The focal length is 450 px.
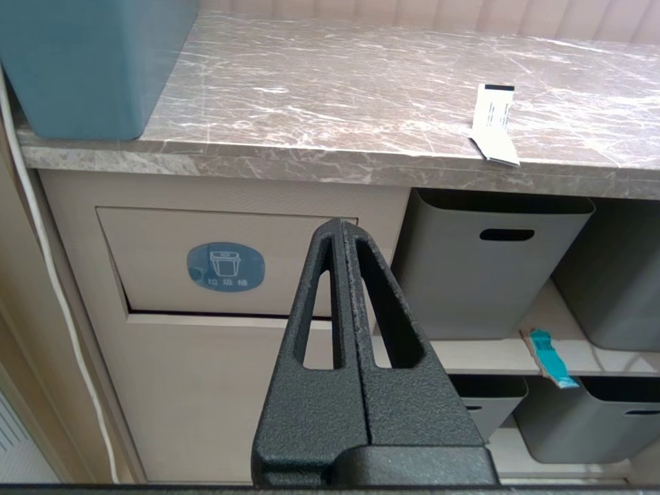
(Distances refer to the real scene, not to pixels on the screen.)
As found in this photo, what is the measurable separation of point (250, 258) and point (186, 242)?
0.08 metres

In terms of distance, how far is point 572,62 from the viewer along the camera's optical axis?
0.77m

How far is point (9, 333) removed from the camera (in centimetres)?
54.3

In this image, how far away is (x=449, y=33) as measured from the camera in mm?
845

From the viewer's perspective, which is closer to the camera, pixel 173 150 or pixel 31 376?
pixel 173 150

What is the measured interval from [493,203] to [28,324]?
66.4 cm

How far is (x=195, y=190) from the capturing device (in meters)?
0.49

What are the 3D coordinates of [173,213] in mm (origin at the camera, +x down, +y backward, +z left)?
(-39, -511, 182)

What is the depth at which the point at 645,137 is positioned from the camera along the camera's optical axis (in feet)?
1.78

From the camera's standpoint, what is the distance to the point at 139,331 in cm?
65.1

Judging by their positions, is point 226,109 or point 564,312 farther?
point 564,312

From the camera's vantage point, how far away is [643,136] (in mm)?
544

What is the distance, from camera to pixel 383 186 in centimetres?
50.7

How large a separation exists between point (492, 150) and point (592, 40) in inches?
25.10

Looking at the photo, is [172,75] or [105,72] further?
[172,75]

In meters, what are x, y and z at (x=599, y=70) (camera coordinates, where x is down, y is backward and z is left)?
(-0.282, -0.745, -0.427)

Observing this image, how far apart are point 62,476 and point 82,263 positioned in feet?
1.45
